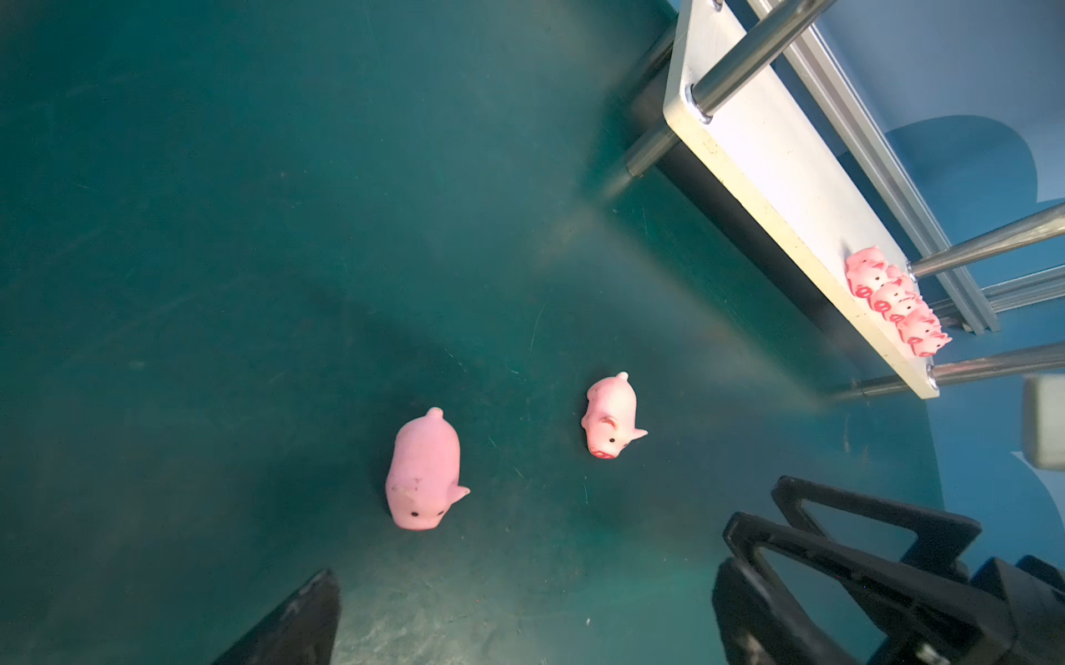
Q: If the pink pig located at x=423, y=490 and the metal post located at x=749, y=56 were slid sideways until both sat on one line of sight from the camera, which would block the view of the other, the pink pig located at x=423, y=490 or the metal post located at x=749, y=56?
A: the pink pig
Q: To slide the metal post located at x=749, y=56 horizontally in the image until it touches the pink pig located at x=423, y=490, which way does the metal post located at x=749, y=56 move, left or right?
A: left
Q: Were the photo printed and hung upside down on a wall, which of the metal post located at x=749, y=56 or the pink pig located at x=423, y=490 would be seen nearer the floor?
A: the metal post
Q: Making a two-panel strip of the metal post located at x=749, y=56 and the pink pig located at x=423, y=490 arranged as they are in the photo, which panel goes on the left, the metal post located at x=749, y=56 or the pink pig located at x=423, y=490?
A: the pink pig
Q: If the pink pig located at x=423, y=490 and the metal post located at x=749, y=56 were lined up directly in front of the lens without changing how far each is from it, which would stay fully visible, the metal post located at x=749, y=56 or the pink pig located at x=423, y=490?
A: the pink pig
